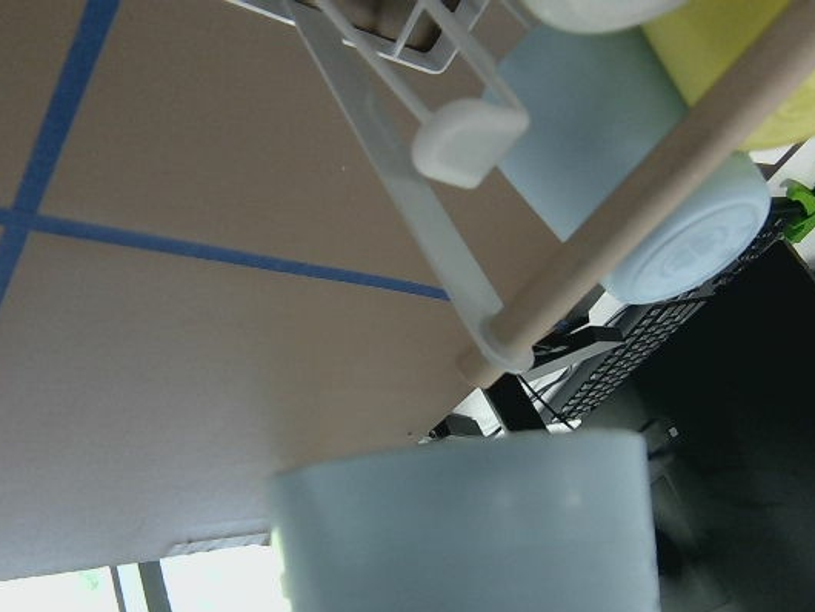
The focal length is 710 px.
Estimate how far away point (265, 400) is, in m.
0.515
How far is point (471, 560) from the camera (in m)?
0.096
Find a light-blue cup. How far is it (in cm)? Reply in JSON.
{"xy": [465, 600], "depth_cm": 9.6}
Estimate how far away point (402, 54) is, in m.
0.305
